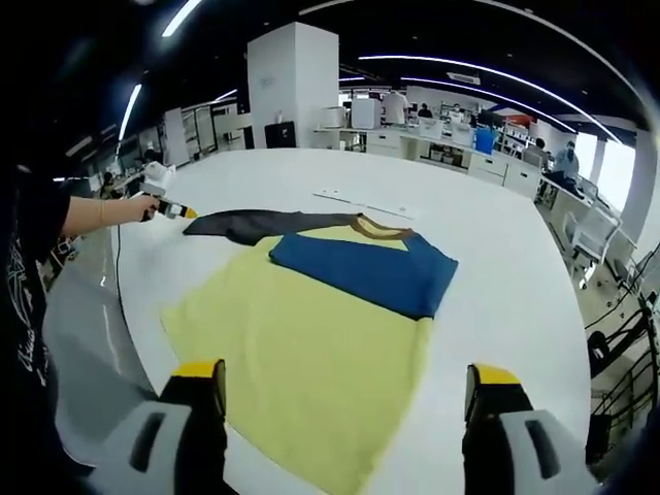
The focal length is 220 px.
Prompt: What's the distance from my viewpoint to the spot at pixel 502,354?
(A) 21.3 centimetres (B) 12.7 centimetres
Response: (A)

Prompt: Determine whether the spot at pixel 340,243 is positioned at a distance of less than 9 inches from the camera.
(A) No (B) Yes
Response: (A)

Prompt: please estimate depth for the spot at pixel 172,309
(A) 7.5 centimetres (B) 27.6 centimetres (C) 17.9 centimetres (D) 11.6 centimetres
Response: (B)

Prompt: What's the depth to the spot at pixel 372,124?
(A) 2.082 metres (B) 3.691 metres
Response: (A)

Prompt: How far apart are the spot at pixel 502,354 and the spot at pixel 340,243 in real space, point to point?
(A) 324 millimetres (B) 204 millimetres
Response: (A)

